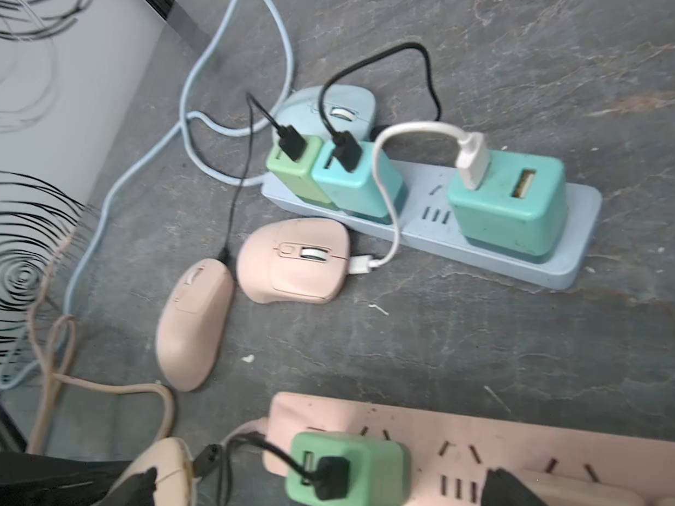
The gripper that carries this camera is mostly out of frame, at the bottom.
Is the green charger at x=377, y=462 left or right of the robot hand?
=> right
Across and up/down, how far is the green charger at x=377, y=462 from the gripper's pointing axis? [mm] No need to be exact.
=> 22 mm right; 39 mm down
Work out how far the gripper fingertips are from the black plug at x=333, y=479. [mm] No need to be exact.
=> 46 mm
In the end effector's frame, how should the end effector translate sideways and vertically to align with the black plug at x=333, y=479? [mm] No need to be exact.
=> 4 mm right; 36 mm down
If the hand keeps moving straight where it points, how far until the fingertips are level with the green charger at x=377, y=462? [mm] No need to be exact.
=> 39 mm
